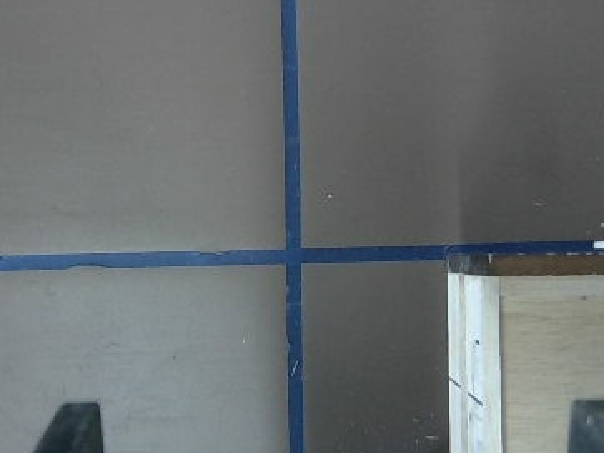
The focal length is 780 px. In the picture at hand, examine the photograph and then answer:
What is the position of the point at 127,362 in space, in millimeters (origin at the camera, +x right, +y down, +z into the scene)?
(-113, 87, 499)

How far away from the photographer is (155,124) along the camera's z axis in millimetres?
490

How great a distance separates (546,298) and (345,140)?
0.167m

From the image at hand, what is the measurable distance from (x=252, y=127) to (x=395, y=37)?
0.352 ft

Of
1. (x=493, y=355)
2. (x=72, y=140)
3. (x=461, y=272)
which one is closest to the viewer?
(x=493, y=355)

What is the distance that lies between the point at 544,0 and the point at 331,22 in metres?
0.136

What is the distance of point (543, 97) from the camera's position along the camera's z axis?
502 mm

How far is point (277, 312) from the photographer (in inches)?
19.77

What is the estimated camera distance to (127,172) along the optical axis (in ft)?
1.612

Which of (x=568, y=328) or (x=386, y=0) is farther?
(x=386, y=0)

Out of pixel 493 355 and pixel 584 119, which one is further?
pixel 584 119

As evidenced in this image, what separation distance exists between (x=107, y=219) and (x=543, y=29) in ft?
0.994

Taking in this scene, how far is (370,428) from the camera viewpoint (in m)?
0.510

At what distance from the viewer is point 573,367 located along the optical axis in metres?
0.395

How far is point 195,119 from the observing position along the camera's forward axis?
0.492 meters

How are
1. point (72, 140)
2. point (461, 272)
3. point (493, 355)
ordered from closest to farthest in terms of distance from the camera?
1. point (493, 355)
2. point (461, 272)
3. point (72, 140)

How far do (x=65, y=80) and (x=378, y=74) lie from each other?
0.649 ft

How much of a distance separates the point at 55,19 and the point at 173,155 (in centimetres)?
11.3

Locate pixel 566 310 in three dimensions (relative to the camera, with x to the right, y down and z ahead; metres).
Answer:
(0.133, 0.042, 0.396)

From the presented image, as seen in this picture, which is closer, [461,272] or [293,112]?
[461,272]

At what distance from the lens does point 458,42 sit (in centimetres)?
49.7

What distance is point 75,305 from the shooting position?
49.5cm

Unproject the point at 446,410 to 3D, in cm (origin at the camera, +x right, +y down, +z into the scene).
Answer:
(9.5, 12.0, 51.3)
